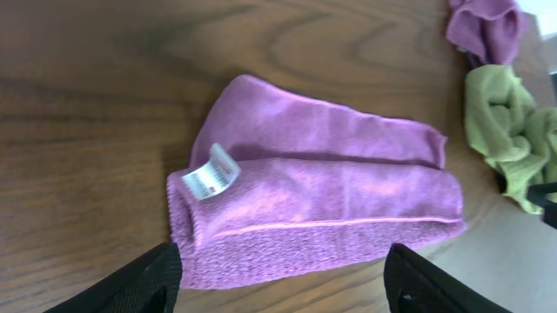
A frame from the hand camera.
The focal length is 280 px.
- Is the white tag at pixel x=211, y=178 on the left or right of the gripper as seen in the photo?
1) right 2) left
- 2
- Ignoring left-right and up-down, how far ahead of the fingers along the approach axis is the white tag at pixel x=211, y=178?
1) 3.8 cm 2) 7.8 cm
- 2
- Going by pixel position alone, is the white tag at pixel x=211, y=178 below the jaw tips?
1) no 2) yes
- 1
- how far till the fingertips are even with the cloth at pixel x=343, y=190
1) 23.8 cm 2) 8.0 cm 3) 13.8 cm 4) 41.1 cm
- 3
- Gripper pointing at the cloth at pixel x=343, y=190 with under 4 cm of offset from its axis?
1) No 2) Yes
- 1
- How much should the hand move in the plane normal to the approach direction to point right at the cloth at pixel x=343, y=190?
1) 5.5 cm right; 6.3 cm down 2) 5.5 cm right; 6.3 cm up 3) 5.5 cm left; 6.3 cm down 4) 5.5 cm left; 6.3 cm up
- 1
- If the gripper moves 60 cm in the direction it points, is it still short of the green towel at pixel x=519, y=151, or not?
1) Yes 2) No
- 2
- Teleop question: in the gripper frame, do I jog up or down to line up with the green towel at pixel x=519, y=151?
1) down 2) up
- 1
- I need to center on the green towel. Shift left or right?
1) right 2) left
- 1
